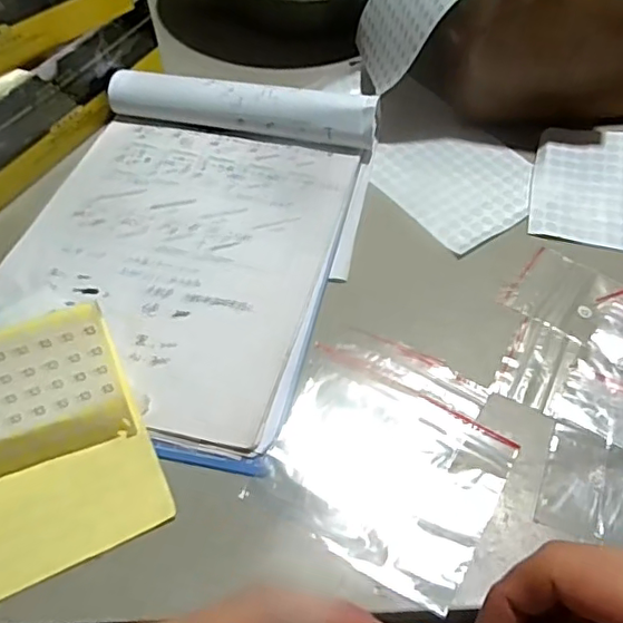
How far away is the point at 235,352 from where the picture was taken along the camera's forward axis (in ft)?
1.318

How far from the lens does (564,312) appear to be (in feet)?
1.356

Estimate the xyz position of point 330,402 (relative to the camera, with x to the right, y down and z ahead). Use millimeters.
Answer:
(12, 56, 377)

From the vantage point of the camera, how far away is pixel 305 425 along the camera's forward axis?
367 millimetres

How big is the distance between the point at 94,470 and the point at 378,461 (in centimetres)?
15.7

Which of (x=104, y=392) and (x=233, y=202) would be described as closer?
(x=104, y=392)

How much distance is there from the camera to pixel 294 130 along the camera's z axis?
1.653 feet

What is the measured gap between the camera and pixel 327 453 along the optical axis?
14.01 inches

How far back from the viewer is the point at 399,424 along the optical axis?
1.212ft

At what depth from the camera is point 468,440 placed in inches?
14.16

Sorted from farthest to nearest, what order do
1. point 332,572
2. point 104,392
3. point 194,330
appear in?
point 194,330 → point 104,392 → point 332,572

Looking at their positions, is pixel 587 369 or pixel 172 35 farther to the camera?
pixel 172 35

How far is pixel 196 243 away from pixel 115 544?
0.687ft

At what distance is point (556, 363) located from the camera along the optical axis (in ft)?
1.267

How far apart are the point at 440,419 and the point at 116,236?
0.262 m

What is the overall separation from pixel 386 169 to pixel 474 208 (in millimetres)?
81

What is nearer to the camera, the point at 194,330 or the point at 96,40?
the point at 194,330

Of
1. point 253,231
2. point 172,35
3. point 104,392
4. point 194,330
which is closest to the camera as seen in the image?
point 104,392

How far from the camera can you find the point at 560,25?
1.544 feet

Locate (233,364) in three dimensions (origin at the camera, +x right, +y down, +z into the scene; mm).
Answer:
(-47, 34, 395)

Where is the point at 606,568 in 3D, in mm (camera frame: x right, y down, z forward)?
(104, 91, 207)

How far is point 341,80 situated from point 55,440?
394 mm

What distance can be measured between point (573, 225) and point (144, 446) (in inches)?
13.53
